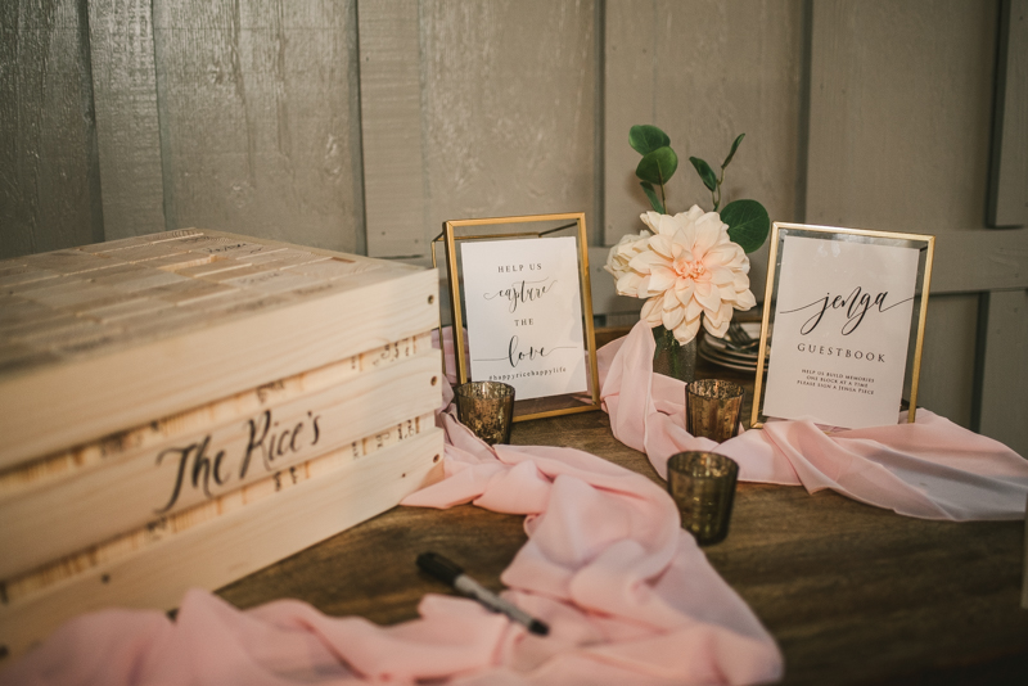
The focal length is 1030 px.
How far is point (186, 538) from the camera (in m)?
0.720
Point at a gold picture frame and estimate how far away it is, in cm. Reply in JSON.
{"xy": [584, 292], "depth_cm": 105.9}
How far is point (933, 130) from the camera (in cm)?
135.4
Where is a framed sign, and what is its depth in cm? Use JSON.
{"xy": [524, 310], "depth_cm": 103.6}
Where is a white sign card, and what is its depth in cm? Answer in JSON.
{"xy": [841, 333], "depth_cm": 97.1}
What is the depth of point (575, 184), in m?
1.306
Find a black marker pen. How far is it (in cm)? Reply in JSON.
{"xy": [477, 590], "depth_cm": 72.6}
